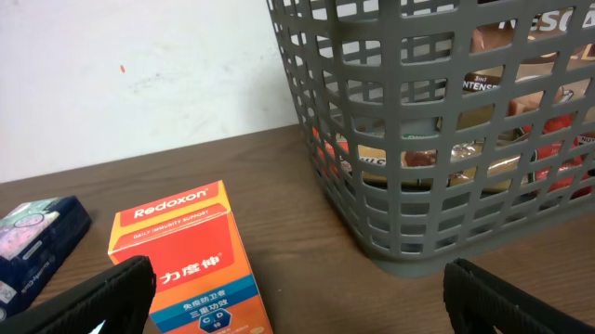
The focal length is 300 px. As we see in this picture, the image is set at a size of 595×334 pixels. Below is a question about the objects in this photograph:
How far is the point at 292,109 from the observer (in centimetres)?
62.4

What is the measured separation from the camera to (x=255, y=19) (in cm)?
52.9

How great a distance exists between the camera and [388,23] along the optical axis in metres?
0.14

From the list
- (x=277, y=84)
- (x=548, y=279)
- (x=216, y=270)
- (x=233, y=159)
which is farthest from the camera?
(x=277, y=84)

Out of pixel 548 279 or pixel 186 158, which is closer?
pixel 548 279

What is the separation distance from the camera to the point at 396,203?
21.7cm

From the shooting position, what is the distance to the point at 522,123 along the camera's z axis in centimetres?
19.1

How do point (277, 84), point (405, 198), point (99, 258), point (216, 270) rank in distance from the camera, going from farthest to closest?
point (277, 84)
point (99, 258)
point (405, 198)
point (216, 270)

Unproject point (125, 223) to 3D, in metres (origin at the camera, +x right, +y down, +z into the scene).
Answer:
(-0.103, 0.033, 0.177)

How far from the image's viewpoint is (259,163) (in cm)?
51.4

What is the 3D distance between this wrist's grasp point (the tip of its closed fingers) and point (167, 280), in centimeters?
12.0

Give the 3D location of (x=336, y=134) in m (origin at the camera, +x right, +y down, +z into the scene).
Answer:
(0.028, -0.026, 0.238)

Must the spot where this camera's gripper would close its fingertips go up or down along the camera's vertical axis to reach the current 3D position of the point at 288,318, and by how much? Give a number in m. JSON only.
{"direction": "down", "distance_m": 0.099}

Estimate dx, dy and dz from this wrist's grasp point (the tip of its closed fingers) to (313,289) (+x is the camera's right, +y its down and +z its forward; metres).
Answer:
(0.014, 0.082, 0.191)

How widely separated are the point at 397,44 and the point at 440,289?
0.723 ft

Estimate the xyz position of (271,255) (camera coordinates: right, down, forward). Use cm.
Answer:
(-3.2, 9.7, 33.2)

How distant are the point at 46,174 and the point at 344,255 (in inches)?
24.83

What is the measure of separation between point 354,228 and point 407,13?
30.0cm

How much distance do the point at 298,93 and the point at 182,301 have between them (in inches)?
8.53

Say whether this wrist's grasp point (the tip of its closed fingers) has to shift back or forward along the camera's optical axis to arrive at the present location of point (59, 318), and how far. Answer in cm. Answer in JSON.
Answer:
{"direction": "back", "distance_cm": 3.5}

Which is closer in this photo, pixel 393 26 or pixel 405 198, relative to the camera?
pixel 393 26

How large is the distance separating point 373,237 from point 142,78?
1.650 feet

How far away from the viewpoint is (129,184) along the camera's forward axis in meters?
0.52

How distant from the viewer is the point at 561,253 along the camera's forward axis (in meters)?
0.28

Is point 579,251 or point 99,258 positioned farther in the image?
point 99,258

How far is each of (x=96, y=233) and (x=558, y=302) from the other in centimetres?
51.8

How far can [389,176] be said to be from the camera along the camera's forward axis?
205 mm
